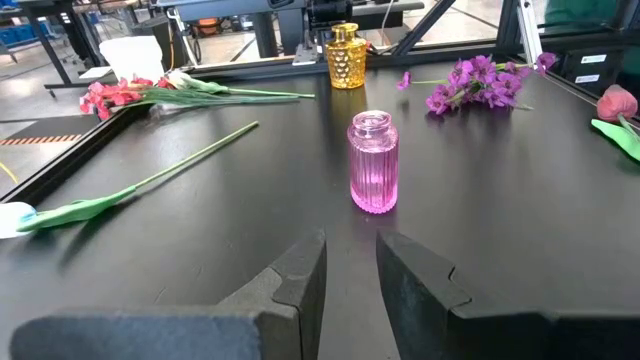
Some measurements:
which direction should the robot hand go, and how much, to face the pink vase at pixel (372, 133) straight on
Answer in a sentence.
Answer: To line the gripper up with the pink vase, it should move 3.1 cm to the right and 0.1 cm up.
Along the approach vector, what's the offset from the TCP to the leaf at pixel (81, 210)? Answer in a sentence.
Answer: Ignoring sideways offset, the leaf at pixel (81, 210) is ahead of the fingertips along the approach axis by 20.4 cm.
What's the forward offset of the pink vase from the fingertips along the tool axis? Answer in a sentence.
Answer: Only counting the approach direction, the pink vase is forward of the fingertip plane by 17.6 cm.
How far above or below the gripper's pointing line is the red tulip at pixel (616, 103) in the wrist camera image? Answer in a sentence.
Answer: Looking through the wrist camera, the vertical separation between the gripper's forward line and the red tulip at pixel (616, 103) is 1.5 cm up.
to reach the red tulip at pixel (616, 103) do the jaws go right? Reply YES or NO.
Answer: YES
Would the hand remain short of the red tulip at pixel (616, 103) following a 14 cm forward move along its axis? Reply YES or NO.
Answer: YES
